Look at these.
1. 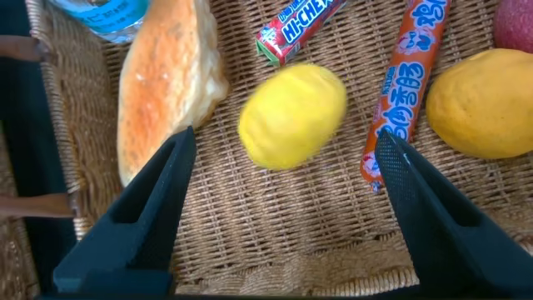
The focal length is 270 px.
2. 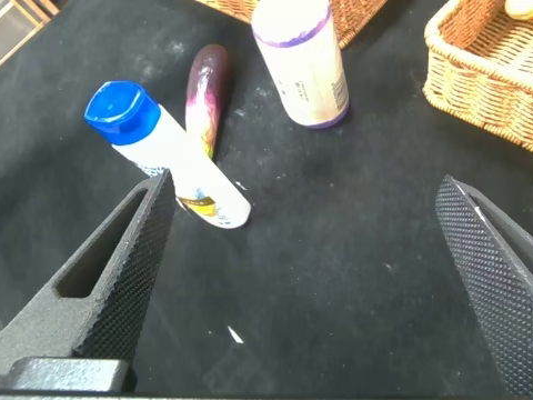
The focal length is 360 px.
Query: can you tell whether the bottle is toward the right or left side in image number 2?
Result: Left
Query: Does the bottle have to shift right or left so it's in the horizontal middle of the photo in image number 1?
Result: Right
